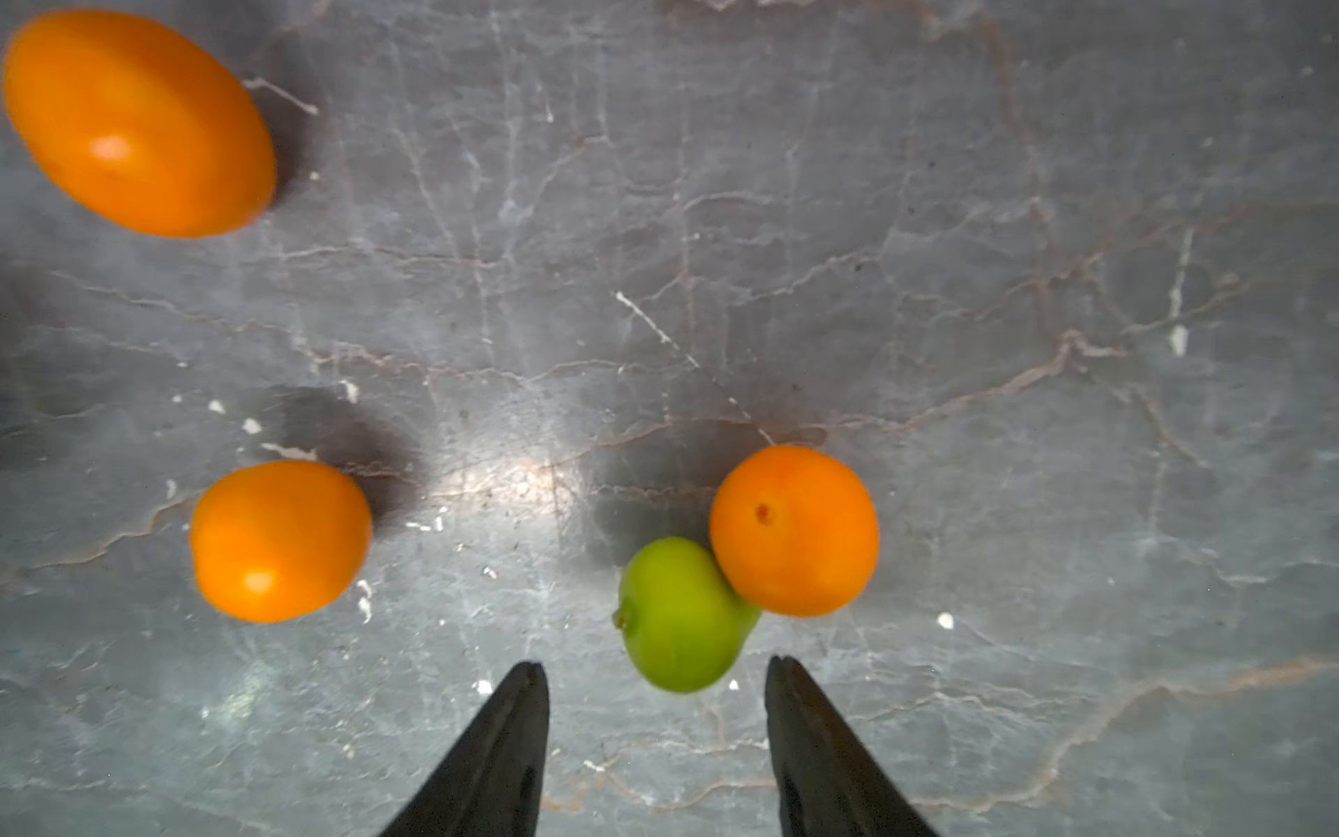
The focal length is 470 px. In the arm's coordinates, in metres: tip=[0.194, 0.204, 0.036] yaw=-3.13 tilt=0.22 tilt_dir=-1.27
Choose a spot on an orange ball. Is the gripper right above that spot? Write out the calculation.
Orange ball: at (796, 531)
Spot straight below the gripper: (650, 674)
Offset right in the image ≈ 0.027 m
Offset up in the image ≈ 0.032 m
Image right, in the arm's axes = (cos(yaw), sin(yaw)) = (cos(-3.13), sin(-3.13)) = (-1.000, -0.012)
Image up, in the arm's axes = (-sin(yaw), cos(yaw)) = (0.012, -1.000)
Move = offset right * image right + offset up * image up = 0.027 * (-1.000, -0.012) + 0.032 * (0.012, -1.000) = (-0.027, -0.032) m
Goal = tip + move = (0.194, 0.204) + (-0.027, -0.032) = (0.167, 0.172) m
Length of the move = sqrt((-0.027)^2 + (-0.032)^2) = 0.042 m
Lined up (within 0.02 m)? 0.042 >= 0.02, so no
